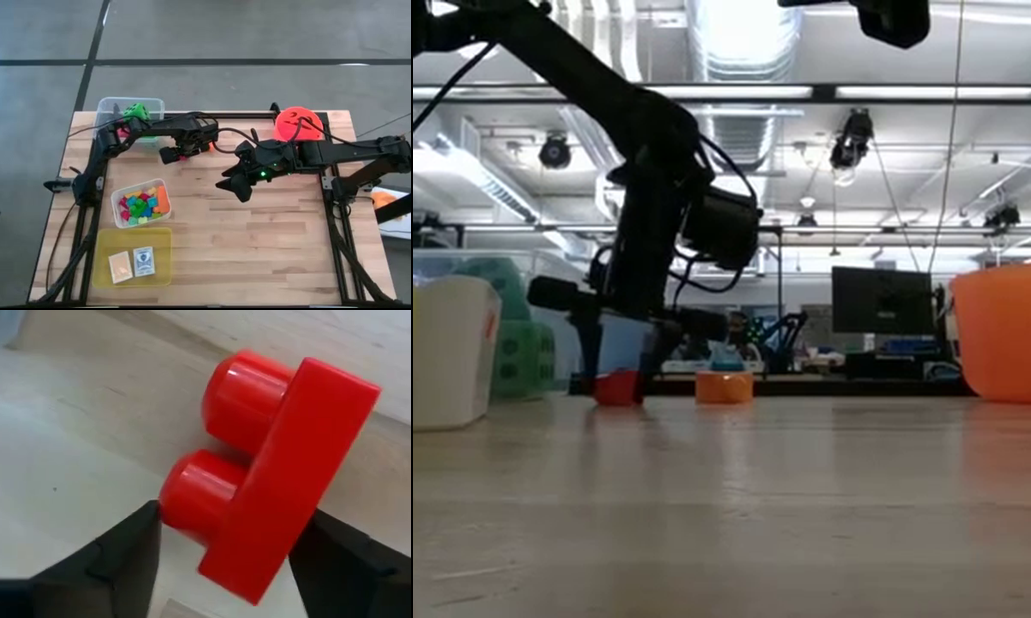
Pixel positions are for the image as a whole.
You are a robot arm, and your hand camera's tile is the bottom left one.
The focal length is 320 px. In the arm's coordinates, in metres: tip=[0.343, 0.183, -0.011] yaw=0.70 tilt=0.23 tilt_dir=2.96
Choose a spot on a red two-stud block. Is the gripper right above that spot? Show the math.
Red two-stud block: at (274, 474)
Going straight down, the gripper lands at: (222, 511)
Gap right in the picture ≈ 0.013 m
Gap up in the picture ≈ 0.019 m
Picture right, in the arm's axes = (cos(yaw), sin(yaw)) = (cos(0.70), sin(0.70)) = (0.765, 0.644)
Picture up, in the arm's axes = (-sin(yaw), cos(yaw)) = (-0.644, 0.765)
Move = gap right · picture right + gap up · picture up = 0.013 · (0.765, 0.644) + 0.019 · (-0.644, 0.765) = (-0.002, 0.023) m
Target = tip + move = (0.343, 0.183) + (-0.002, 0.023) = (0.341, 0.206) m
Distance to move = √((-0.002)² + 0.023²) = 0.023 m
Lined up (within 0.02 m)? 0.023 ≥ 0.02, so no
